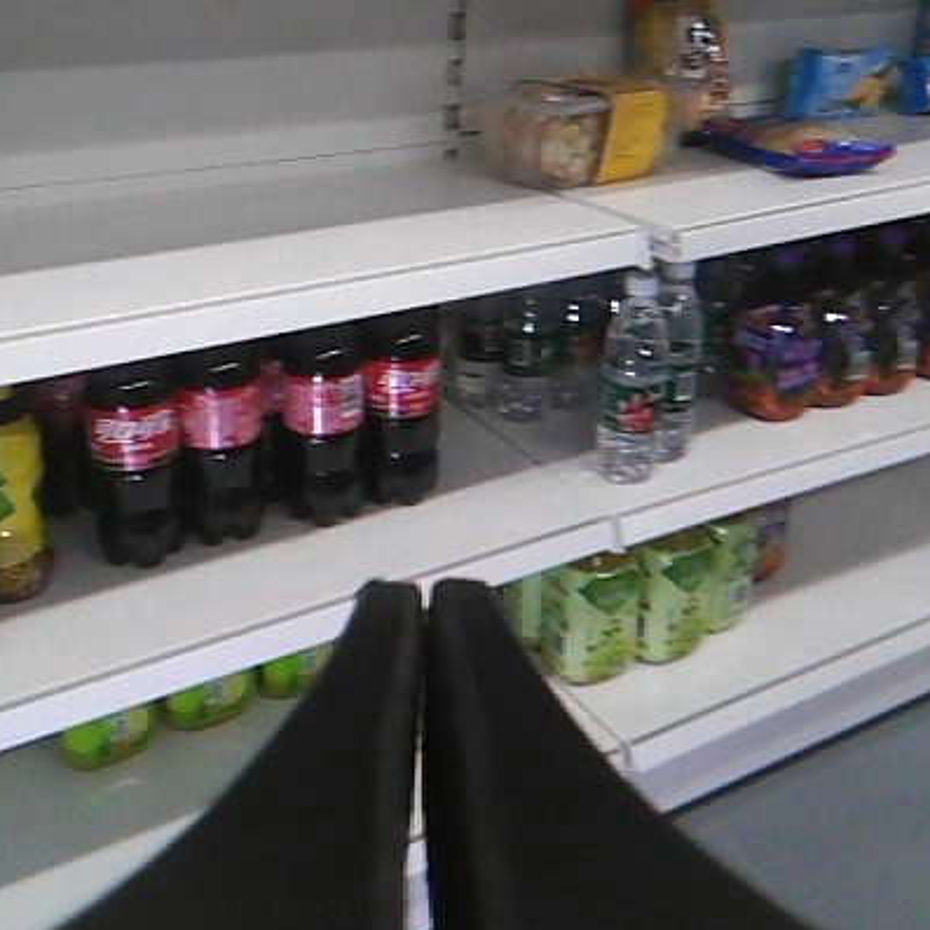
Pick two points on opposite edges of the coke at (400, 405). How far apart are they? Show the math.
Real size ≈ 7.2 cm
Endpoints: (366, 405), (439, 405)
Size in pixels = 439 - 366 = 73 px
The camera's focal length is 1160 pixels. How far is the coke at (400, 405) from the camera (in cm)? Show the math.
Distance = focal length · real size / size in pixels = 1160 · 7.2 / 73 = 114.4 cm
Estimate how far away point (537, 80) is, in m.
1.208
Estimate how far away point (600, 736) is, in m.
1.224
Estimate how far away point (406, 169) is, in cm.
122.5
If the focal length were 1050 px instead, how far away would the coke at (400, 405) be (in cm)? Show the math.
Distance = focal length · real size / size in pixels = 1050 · 7.2 / 73 = 103.6 cm
